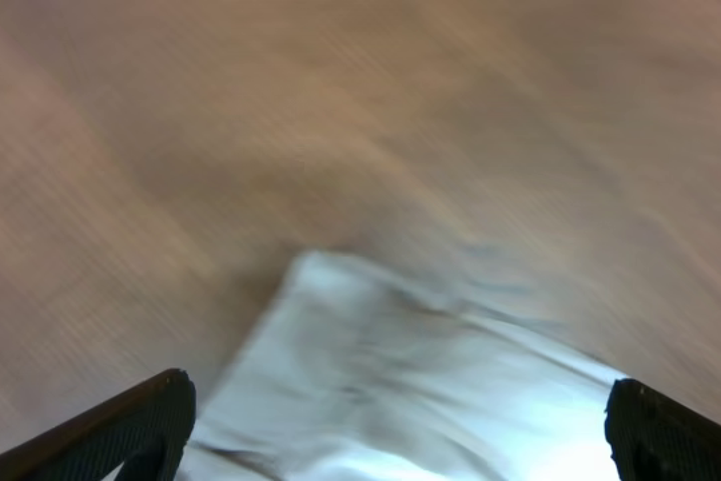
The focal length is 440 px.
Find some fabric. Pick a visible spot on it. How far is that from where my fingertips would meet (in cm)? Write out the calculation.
Where the fingertips would meet: pixel (399, 395), depth ≈ 9.5 cm
Fabric: pixel (391, 382), depth ≈ 24.5 cm
Forward = object depth - fingertip depth = 24.5 - 9.5 = 15.0 cm
Right of the fingertips ≈ -0.6 cm
Down from the fingertips ≈ 4.6 cm
Distance = √(forward² + right² + down²) = √(15.0² + (-0.6)² + 4.6²) = 15.7 cm
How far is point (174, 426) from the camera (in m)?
0.088
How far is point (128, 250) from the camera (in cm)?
23.5
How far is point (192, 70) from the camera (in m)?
0.251
